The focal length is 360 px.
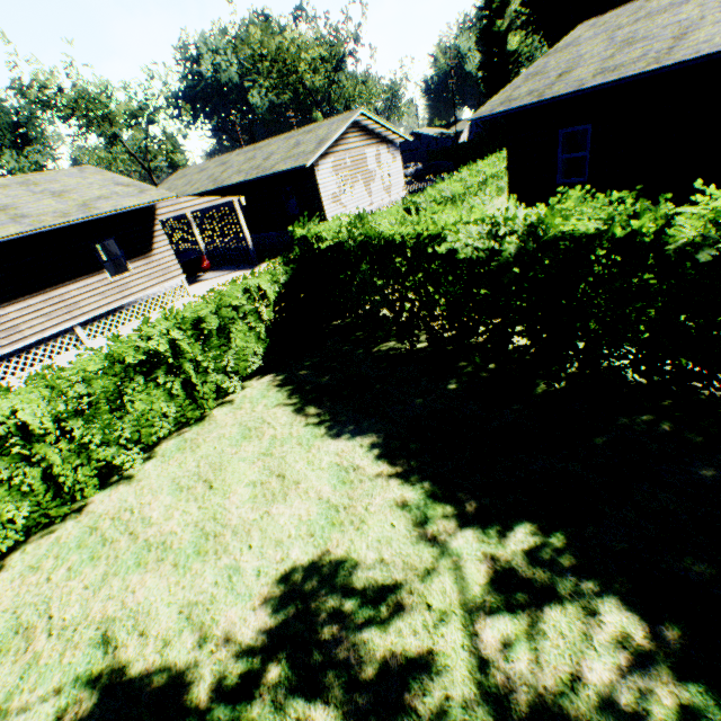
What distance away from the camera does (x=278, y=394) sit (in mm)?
8227

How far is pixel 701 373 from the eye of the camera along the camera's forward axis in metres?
4.46

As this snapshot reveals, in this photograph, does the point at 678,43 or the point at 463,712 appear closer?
the point at 463,712

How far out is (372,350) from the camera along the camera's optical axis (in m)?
9.06

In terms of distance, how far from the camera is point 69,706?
376 cm

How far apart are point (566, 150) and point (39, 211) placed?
20.6 meters

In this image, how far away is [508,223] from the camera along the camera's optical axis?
17.6 ft

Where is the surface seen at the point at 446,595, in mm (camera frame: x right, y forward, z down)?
(930, 3891, 2535)

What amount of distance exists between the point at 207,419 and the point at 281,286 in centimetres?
367

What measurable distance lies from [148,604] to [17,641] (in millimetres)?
1662

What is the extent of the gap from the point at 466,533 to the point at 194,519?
13.3 ft

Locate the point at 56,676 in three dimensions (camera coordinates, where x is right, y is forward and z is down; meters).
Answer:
(-3.40, 4.04, 3.54)

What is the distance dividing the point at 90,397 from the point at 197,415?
197 cm

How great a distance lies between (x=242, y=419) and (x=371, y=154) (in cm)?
2293

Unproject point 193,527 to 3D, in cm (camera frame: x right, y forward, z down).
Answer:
(-253, 545, 253)

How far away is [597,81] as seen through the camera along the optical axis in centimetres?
936

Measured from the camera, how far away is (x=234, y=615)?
13.8 feet

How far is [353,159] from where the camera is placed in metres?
23.0

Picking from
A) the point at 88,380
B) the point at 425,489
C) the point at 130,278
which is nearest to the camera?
the point at 425,489

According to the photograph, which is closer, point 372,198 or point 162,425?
point 162,425

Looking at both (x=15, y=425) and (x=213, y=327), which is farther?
(x=213, y=327)

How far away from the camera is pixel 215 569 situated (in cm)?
476

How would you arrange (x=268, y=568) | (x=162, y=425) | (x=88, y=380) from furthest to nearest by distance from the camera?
1. (x=162, y=425)
2. (x=88, y=380)
3. (x=268, y=568)
